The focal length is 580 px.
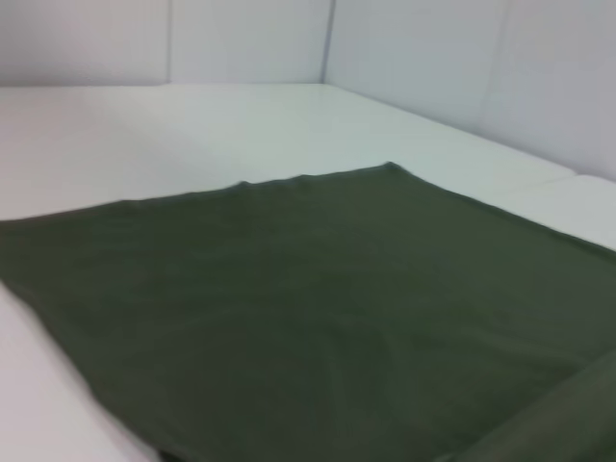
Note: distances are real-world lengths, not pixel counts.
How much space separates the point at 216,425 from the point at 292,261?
0.20 meters

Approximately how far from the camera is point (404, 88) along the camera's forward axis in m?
1.13

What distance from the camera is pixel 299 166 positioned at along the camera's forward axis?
0.73 meters

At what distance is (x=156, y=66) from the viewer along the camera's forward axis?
3.264 ft

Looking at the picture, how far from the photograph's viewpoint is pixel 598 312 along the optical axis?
0.47 m

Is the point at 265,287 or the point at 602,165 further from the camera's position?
the point at 602,165

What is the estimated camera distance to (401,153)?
0.85 meters

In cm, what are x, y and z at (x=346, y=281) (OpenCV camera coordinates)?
(3.7, 3.8, 47.1)

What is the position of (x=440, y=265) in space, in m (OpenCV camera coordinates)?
(0.124, 0.027, 0.524)

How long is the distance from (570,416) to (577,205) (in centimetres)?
46.0

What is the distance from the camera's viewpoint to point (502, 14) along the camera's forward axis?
96.2 centimetres

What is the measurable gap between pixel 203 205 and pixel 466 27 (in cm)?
66.7

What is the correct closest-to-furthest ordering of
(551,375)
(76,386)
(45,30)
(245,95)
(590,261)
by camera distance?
(76,386)
(551,375)
(590,261)
(45,30)
(245,95)

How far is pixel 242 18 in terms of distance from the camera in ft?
3.50

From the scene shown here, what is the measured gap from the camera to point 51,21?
866 mm

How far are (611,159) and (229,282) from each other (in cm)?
68.7

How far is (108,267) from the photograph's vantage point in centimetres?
43.9

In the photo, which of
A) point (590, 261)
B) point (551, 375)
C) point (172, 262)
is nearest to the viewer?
point (551, 375)

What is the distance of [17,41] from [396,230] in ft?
2.06

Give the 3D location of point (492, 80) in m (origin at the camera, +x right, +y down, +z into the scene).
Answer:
(0.322, -0.260, 0.996)

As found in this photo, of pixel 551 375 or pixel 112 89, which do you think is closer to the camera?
pixel 551 375

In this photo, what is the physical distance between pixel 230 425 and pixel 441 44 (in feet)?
2.99

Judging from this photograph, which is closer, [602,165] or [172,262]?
[172,262]
